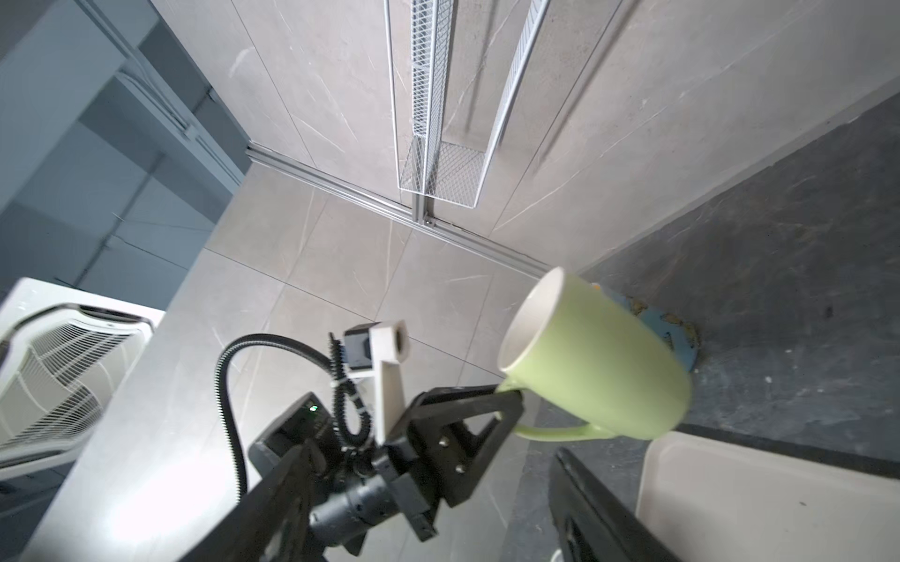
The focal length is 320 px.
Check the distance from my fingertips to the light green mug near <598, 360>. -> Estimated at 6 inches.
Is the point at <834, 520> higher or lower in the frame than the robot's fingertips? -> The point at <834, 520> is lower in the frame.
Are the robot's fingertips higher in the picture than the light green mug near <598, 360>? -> No.
